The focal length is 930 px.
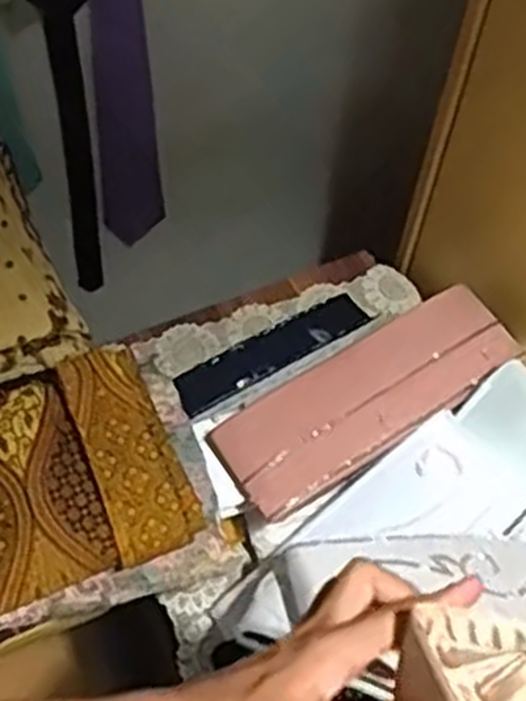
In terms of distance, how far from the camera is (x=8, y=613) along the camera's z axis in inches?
27.47

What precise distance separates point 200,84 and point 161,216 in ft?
0.683

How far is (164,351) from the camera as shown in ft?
3.281

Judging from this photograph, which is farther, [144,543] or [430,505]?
[430,505]

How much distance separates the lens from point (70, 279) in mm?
1294

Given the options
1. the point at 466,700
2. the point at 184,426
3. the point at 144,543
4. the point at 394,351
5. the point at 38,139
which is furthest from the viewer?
the point at 38,139

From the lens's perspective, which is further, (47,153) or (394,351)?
(47,153)

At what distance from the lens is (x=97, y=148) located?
3.758 feet

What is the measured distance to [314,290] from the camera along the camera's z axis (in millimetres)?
1066

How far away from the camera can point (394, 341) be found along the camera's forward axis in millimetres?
874

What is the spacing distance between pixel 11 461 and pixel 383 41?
0.729m

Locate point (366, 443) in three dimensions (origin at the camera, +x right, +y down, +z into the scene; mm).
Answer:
(87, 76, 824)

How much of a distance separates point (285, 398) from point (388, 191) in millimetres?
524

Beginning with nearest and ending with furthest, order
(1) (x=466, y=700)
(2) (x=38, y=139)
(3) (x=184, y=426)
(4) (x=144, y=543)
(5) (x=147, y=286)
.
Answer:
(1) (x=466, y=700) → (4) (x=144, y=543) → (3) (x=184, y=426) → (2) (x=38, y=139) → (5) (x=147, y=286)

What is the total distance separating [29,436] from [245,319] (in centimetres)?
38.0

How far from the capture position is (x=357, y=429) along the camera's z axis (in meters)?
0.831

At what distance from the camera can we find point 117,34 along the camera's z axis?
3.322ft

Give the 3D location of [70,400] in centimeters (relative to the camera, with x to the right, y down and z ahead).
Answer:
(-15.0, 3.7, 72.3)

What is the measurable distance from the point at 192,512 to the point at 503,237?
477mm

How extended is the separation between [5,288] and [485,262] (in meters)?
0.542

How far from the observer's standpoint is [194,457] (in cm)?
78.0

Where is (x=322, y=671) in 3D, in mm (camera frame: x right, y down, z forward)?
(25, 140, 442)
